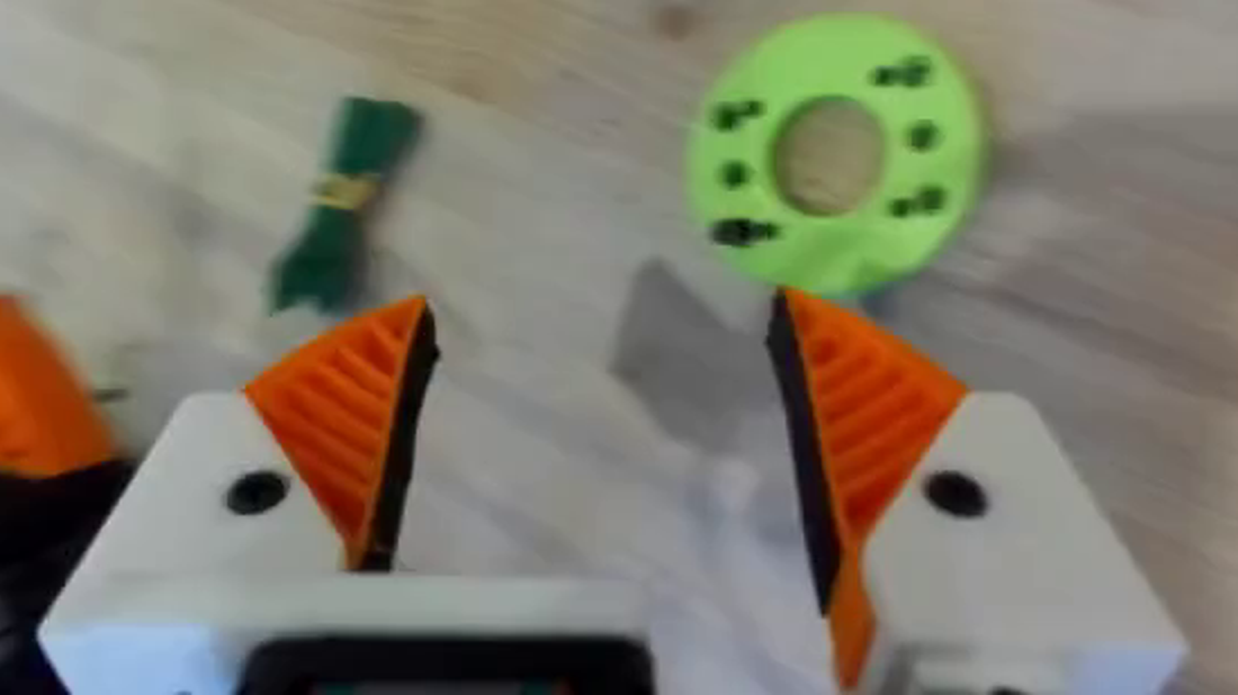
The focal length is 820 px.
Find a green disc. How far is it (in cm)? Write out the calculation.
Pixel: (856, 57)
Edge pixels: (689, 155), (982, 155)
Size in the image = 982 − 689 = 293 px
True size ≈ 8.8 cm
Distance = focal length × true size / size in the image = 820 × 8.8 / 293 = 24.6 cm
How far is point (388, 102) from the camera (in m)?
0.336
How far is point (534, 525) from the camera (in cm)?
33.5
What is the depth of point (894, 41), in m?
0.245
